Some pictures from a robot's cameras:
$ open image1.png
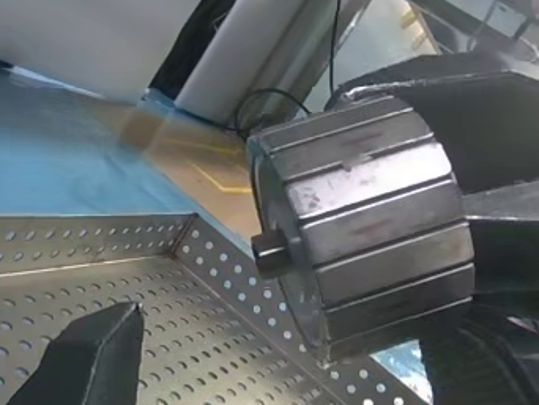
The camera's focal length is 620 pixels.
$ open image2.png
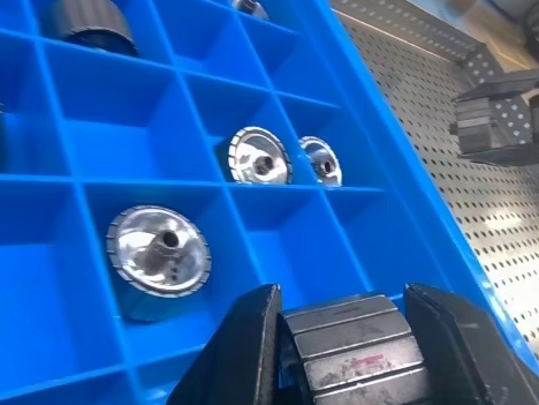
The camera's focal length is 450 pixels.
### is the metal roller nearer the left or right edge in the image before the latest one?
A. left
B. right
B

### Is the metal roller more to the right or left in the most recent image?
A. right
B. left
B

